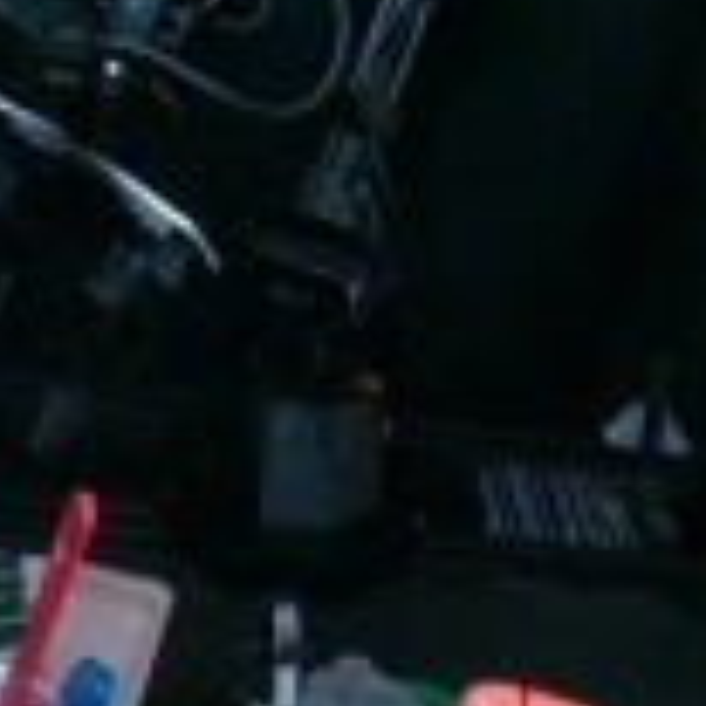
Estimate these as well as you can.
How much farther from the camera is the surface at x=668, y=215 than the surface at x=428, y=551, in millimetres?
184
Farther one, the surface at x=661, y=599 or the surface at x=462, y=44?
surface at x=462, y=44
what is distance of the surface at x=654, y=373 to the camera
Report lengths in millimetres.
968
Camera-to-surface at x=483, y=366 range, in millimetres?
974
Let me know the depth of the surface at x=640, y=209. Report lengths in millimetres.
953
